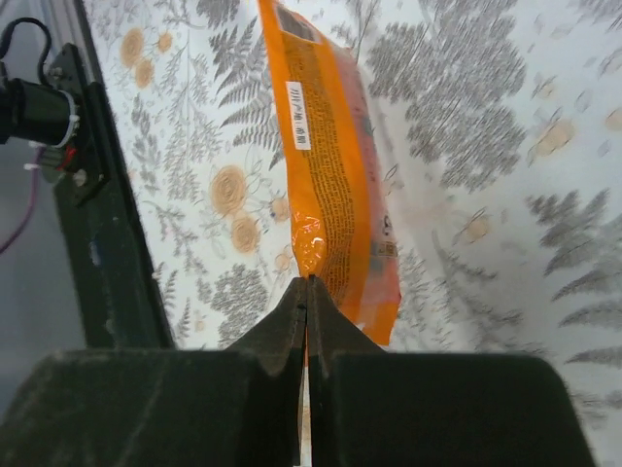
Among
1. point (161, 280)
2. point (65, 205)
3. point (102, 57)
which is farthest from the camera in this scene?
point (65, 205)

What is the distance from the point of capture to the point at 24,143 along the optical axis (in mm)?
527

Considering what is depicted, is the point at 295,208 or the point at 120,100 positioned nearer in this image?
the point at 295,208

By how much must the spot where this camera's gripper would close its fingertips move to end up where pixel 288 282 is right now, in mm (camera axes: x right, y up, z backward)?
(-15, -13, -128)

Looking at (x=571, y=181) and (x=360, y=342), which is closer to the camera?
(x=360, y=342)

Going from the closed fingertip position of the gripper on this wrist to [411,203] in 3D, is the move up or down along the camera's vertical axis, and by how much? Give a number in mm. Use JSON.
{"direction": "up", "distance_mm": 40}

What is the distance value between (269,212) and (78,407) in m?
0.259

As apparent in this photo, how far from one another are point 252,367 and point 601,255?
8.00 inches

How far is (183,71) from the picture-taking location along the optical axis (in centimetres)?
34.8

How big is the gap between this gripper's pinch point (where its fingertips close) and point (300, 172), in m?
0.046

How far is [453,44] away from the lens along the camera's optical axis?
0.722 feet

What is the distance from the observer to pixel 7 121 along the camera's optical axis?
37.4cm

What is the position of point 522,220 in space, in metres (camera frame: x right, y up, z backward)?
(0.110, 0.009, -0.198)

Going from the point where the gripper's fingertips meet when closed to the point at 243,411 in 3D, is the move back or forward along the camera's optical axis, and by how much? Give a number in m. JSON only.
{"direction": "back", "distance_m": 0.116}

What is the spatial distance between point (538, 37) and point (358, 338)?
20.0cm

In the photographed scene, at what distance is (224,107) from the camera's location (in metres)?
0.318

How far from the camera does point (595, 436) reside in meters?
0.179

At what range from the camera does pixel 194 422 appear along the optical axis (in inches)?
1.19

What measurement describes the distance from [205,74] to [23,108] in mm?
212

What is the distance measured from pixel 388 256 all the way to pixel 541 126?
0.107m

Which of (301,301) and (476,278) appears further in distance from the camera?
(476,278)

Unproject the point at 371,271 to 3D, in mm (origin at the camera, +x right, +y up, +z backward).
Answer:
(26, -15, -168)

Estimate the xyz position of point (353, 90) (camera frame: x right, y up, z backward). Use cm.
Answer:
(2.1, 7.5, -19.5)

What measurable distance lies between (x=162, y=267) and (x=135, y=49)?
23.0 centimetres

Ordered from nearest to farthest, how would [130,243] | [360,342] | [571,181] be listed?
[360,342]
[571,181]
[130,243]

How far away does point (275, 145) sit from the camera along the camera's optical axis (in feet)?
0.942

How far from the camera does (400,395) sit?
1.24 inches
